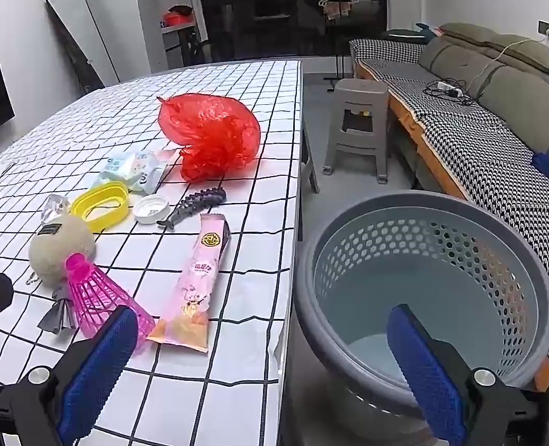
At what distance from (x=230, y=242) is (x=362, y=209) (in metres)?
0.161

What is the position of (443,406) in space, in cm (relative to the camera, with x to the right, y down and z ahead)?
(4.5, 4.8, 6.4)

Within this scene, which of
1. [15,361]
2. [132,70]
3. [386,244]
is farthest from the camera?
[132,70]

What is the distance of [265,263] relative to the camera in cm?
24.8

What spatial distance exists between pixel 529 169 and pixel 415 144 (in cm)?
60.0

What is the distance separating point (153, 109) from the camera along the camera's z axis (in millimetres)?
636

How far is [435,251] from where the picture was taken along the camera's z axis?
37.6 cm

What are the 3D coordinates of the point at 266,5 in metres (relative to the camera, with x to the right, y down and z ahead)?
(-0.063, -2.491, 2.996)

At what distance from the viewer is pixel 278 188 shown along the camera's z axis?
0.327 m

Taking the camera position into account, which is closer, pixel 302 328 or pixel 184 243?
pixel 302 328

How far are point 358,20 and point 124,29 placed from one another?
2.553 metres

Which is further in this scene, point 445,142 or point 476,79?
point 476,79

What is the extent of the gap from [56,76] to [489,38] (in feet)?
9.912

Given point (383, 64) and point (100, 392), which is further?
point (383, 64)

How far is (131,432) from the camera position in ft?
0.464

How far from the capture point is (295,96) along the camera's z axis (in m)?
0.596

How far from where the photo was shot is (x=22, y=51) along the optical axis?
49.82 inches

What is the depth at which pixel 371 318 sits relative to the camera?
1.489ft

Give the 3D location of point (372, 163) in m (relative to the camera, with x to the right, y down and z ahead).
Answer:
(0.593, -0.363, 1.832)

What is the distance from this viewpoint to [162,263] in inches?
10.14

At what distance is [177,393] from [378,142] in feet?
5.410

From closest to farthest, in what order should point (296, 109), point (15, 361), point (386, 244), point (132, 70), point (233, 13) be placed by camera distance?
point (15, 361) → point (386, 244) → point (296, 109) → point (132, 70) → point (233, 13)

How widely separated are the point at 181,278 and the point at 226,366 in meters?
0.072
